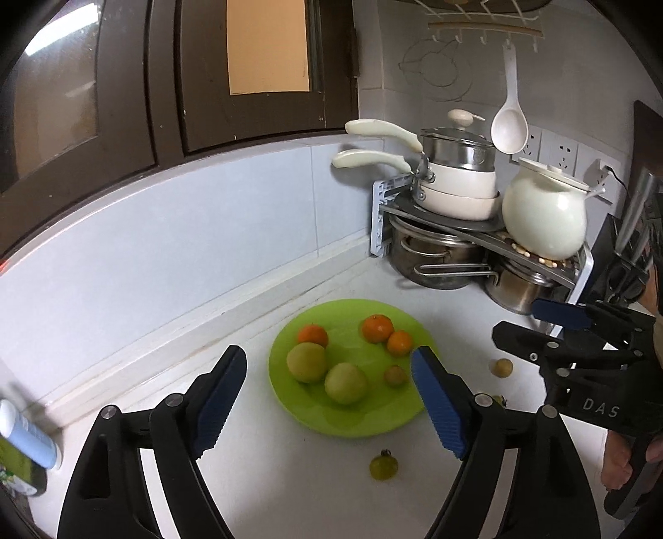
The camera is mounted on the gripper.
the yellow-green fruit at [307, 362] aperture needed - 1.9 inches.
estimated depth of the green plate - 10.3 inches.
